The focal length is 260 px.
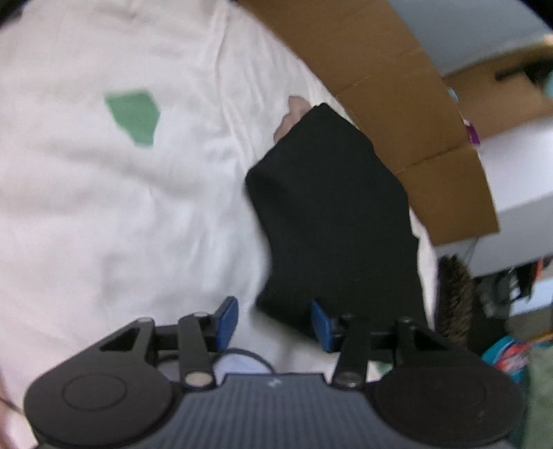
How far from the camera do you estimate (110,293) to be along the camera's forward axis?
0.119 metres

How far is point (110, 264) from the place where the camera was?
12.3 cm

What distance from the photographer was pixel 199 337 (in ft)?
0.271

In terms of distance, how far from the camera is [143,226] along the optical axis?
0.465 feet

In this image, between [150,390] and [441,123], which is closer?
[150,390]

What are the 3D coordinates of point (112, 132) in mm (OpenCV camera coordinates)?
(-108, -73, 135)

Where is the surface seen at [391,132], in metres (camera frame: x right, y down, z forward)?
(0.230, -0.214, 0.437)

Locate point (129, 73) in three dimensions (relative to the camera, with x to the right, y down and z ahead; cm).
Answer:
(-11.7, -13.4, 14.8)

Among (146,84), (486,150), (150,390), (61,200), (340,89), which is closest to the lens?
(150,390)

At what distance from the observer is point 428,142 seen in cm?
41.3

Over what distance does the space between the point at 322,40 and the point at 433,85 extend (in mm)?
221

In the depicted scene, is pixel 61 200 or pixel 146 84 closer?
pixel 61 200

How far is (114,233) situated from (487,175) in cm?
84.5

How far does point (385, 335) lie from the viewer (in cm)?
8.7

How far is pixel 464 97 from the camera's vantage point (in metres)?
0.503

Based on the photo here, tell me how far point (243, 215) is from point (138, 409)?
0.562 ft

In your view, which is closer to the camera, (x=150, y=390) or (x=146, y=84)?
(x=150, y=390)

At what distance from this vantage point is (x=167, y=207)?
0.515 feet

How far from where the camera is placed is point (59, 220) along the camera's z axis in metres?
0.104

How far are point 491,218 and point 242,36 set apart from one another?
61.3cm

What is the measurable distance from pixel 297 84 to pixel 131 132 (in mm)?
275

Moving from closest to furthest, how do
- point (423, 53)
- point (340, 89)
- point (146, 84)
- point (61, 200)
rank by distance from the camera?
1. point (61, 200)
2. point (146, 84)
3. point (423, 53)
4. point (340, 89)

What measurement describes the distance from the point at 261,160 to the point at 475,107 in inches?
29.10
